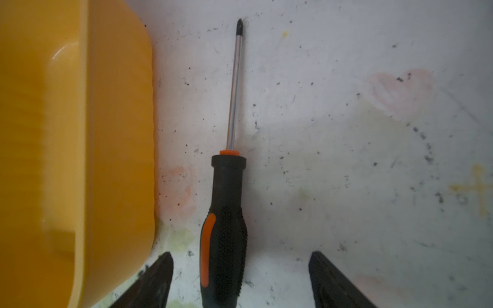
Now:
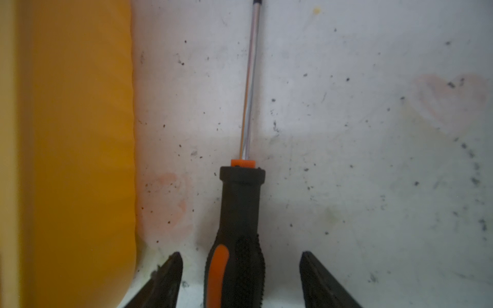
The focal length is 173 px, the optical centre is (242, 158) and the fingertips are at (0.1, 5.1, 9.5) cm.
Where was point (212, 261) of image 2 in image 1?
[204, 228]
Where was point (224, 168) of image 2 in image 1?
[214, 157]
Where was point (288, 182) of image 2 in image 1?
[268, 168]
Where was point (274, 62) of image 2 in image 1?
[254, 76]
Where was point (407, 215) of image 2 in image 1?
[369, 191]
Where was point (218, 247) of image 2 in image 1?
[208, 216]
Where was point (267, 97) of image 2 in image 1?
[249, 103]
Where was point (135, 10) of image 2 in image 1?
[155, 49]
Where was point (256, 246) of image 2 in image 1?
[239, 216]
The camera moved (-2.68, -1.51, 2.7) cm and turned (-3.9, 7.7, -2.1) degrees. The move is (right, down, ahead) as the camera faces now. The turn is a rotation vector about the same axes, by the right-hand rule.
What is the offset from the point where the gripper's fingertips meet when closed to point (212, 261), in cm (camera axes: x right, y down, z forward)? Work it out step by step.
Match in image 1: (204, 228)
Lens distortion: small
With the camera's turn undone = (204, 228) rotated by (3.9, -7.7, 2.1) degrees = (178, 215)
Shift in y = 215 − 261 = -46 px
Pixels from centre = 215 − 158 = 57 px
Depth = (focal length × move down − pixels from centre × move ahead) ÷ shift = (173 × (-1.51) − 57 × 2.7) ÷ (-46) = (-261.23 − 153.9) ÷ (-46) = -415.13 ÷ (-46) = 9.0 cm
Right of the camera ≈ -1.6 cm
Down from the camera ≈ 5.0 cm
Offset = (right, down, depth) − fingertips = (-1.6, 5.0, 9.0) − (0.1, 5.1, 9.5) = (-1.7, -0.1, -0.5) cm
If I closed now, would that point be between the fingertips? yes
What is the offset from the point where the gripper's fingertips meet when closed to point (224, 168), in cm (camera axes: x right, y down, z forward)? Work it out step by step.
Match in image 1: (214, 157)
Lens distortion: small
With the camera's turn undone = (214, 157) rotated by (3.9, -7.7, 2.1) degrees = (190, 143)
Shift in x = 190 − 224 = -34 px
Pixels from centre = 190 − 242 = -52 px
Depth = (focal length × move right − pixels from centre × move ahead) ÷ shift = (173 × (-2.68) − (-52) × 2.7) ÷ (-34) = (-463.64 − (-140.4)) ÷ (-34) = -323.24 ÷ (-34) = 9.5 cm
Right of the camera = (x − centre x) × depth ÷ focal length = (224 − 242) × 9.5 ÷ 173 = -1.0 cm
Down from the camera = (y − centre y) × depth ÷ focal length = (168 − 158) × 9.5 ÷ 173 = 0.5 cm
Offset = (right, down, depth) − fingertips = (-1.0, 0.5, 9.5) − (0.1, 5.1, 9.5) = (-1.1, -4.6, 0.0) cm
If I closed now, would that point be between the fingertips? no
